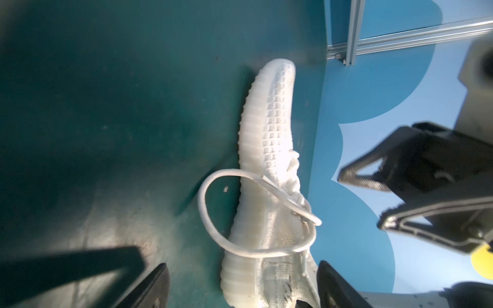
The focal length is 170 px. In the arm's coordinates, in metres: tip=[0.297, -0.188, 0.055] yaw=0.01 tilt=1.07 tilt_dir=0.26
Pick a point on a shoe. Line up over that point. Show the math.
Shoe: at (269, 266)
Where the gripper would land: (180, 238)
Offset right in the image ≈ 0.048 m
Offset up in the image ≈ -0.039 m
Image right, in the arm's axes = (cos(yaw), sin(yaw)) = (cos(0.01), sin(0.01)) = (1.000, 0.010)
Image up, in the arm's axes = (-sin(yaw), cos(yaw)) = (-0.010, 1.000)
Move = offset right × image right + offset up × image up = 0.048 × (1.000, 0.010) + (-0.039) × (-0.010, 1.000) = (0.048, -0.039) m
New position = tip + move = (0.297, -0.188) + (0.048, -0.039) = (0.345, -0.227) m
Length of the move = √(0.048² + (-0.039)²) = 0.062 m
Already lined up (within 0.02 m)? 0.062 ≥ 0.02, so no
